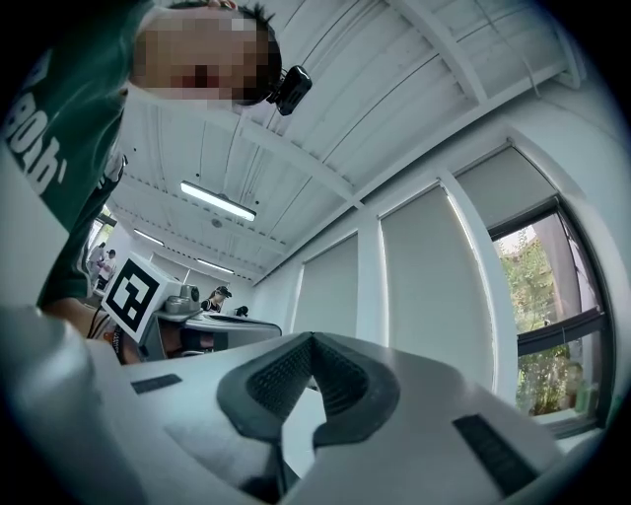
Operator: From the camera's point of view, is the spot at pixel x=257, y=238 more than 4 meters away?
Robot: nope
